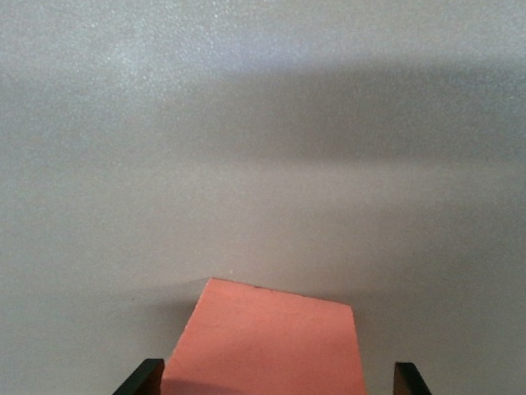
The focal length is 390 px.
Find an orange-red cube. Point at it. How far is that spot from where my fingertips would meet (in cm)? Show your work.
Where the fingertips would meet: at (280, 381), depth ~ 16.4 cm
Orange-red cube: at (266, 376), depth ~ 11.8 cm
Ahead = object depth - fingertip depth = 11.8 - 16.4 = -4.6 cm
Right of the fingertips ~ -0.1 cm
Down from the fingertips ~ -1.9 cm
Straight-line distance = sqrt(ahead**2 + right**2 + down**2) = sqrt((-4.6)**2 + (-0.1)**2 + (-1.9)**2) = 5.0 cm
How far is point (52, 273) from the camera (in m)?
0.163
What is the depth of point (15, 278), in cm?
16.4
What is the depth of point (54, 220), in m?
0.154
